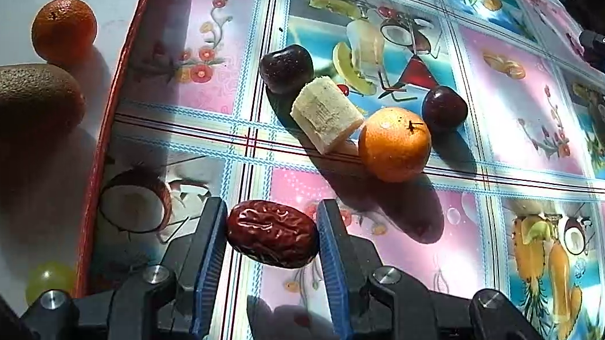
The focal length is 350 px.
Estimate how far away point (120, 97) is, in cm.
16.6
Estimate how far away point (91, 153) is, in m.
0.146
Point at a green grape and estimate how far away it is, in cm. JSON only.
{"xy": [50, 280], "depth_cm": 9.9}
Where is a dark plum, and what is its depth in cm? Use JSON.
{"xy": [286, 68], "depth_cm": 17.0}
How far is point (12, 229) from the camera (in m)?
0.119
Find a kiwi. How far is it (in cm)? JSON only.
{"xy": [19, 110], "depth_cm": 11.1}
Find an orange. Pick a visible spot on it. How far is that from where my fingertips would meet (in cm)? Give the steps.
Where the fingertips would meet: pixel (271, 209), depth: about 13.1 cm
Orange: pixel (395, 144), depth: about 14.9 cm
Forward = object depth - fingertip depth = 14.9 - 13.1 = 1.8 cm
Right of the fingertips: about 5.4 cm
Down from the fingertips: about -2.3 cm
Total distance = sqrt(forward^2 + right^2 + down^2) = sqrt(1.8^2 + 5.4^2 + (-2.3)^2) = 6.1 cm
